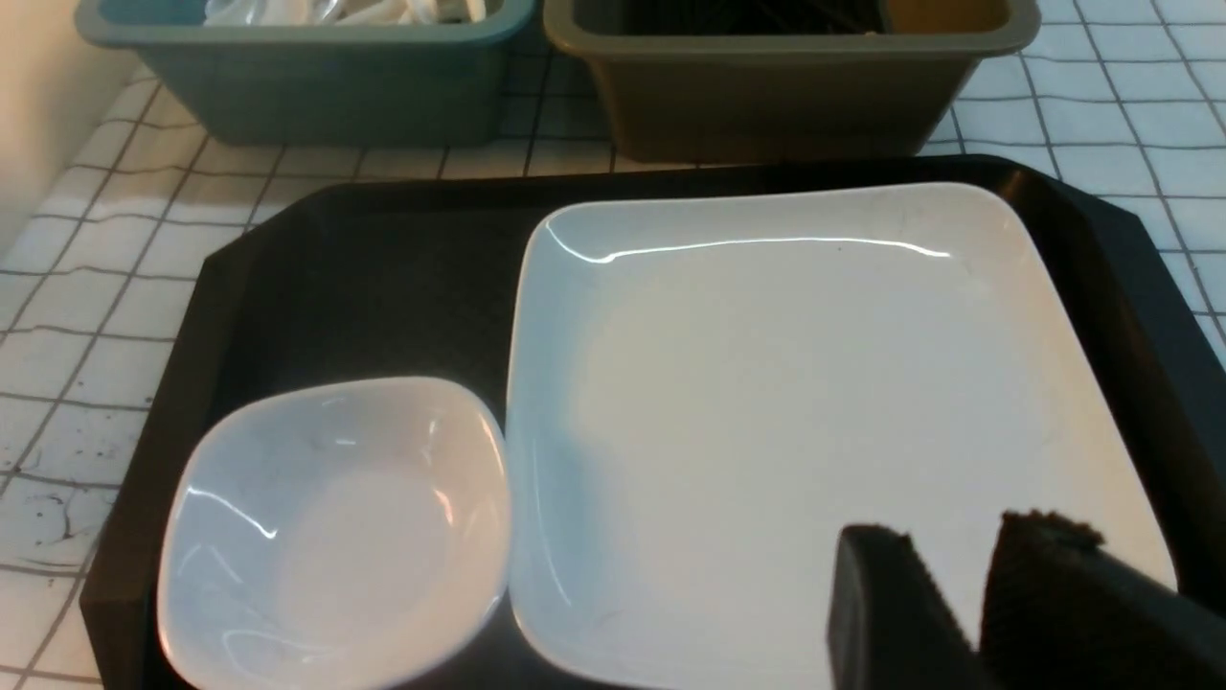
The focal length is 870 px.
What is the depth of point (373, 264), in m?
0.450
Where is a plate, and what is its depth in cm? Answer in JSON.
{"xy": [814, 403], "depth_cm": 38.9}
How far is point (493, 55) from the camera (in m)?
0.449
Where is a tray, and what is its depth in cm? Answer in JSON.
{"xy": [382, 288], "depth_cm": 44.0}
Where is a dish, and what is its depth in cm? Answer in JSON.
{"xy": [334, 528], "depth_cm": 35.4}
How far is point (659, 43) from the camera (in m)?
0.408
